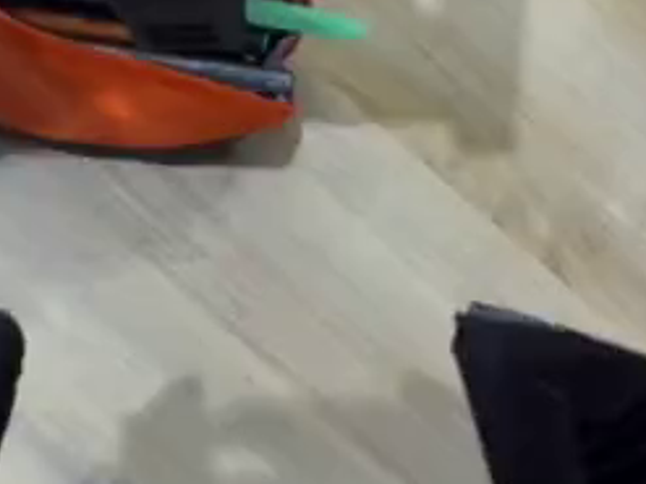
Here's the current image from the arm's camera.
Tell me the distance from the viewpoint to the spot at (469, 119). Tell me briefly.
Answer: The spot at (469, 119) is at a depth of 52.6 cm.
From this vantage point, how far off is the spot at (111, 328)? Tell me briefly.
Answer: The range from the camera to the spot at (111, 328) is 48.8 cm.
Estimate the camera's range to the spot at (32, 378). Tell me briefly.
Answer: The distance between the lens and the spot at (32, 378) is 48.0 cm.
